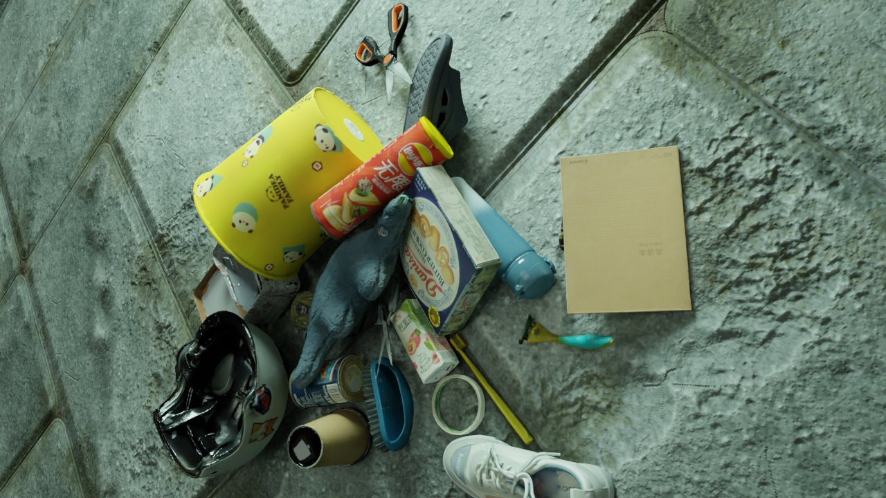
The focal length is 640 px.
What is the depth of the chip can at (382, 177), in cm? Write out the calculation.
Edges: (321, 227), (441, 134)
Physical size across the line of sight: about 22.2 cm
Size in pixels = sqrt((441 - 321)^2 + (227 - 134)^2) = 152 px
Distance from the camera = focal length * physical size / size in pixels = 640 * 22.2 / 152 = 93.5 cm
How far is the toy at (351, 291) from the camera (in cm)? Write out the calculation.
Edges: (407, 220), (290, 376)
Physical size across the line of sight: about 30.2 cm
Size in pixels = sqrt((407 - 290)^2 + (376 - 220)^2) = 195 px
Distance from the camera = focal length * physical size / size in pixels = 640 * 30.2 / 195 = 99.1 cm
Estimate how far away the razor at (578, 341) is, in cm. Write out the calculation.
Edges: (522, 333), (614, 340)
Physical size across the line of sight: about 12.1 cm
Size in pixels = sqrt((614 - 522)^2 + (340 - 333)^2) = 92 px
Distance from the camera = focal length * physical size / size in pixels = 640 * 12.1 / 92 = 84.2 cm
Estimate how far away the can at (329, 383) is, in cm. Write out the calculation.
Edges: (289, 386), (362, 377)
Physical size across the line of sight: about 11.9 cm
Size in pixels = sqrt((362 - 289)^2 + (386 - 377)^2) = 74 px
Distance from the camera = focal length * physical size / size in pixels = 640 * 11.9 / 74 = 102.9 cm
